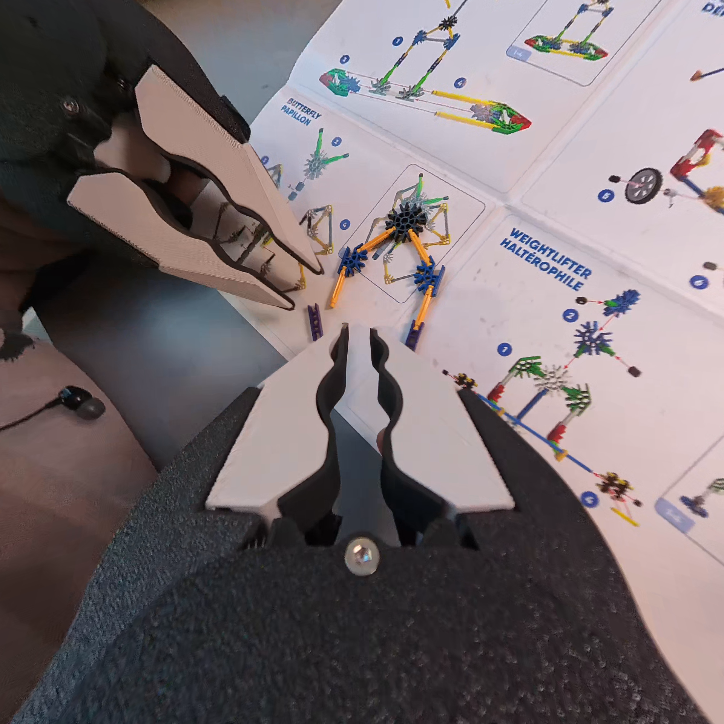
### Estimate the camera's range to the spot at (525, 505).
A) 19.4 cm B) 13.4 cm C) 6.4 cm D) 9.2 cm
C) 6.4 cm

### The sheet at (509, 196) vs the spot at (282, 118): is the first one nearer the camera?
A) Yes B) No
A) Yes

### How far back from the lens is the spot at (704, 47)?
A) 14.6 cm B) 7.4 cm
A) 14.6 cm

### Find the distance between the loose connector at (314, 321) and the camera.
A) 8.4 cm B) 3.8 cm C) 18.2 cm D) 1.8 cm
C) 18.2 cm

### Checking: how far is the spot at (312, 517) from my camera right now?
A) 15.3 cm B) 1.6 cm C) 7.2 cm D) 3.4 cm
C) 7.2 cm

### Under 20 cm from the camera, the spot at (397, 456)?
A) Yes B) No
A) Yes

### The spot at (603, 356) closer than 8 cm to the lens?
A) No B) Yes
A) No

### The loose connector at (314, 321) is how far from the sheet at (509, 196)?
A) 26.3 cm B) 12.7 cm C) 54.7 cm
B) 12.7 cm

